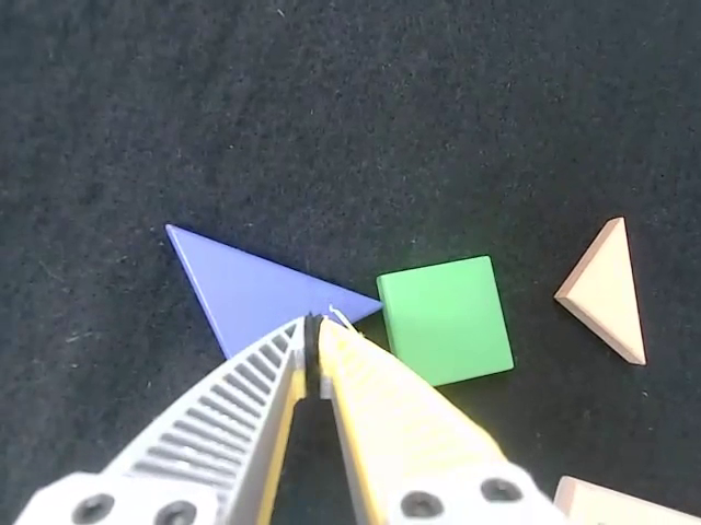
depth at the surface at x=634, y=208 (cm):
17.4
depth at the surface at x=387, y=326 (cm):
14.7
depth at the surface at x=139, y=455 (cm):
8.2
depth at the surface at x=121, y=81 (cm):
14.9
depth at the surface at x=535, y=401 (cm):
15.9
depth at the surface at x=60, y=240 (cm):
14.1
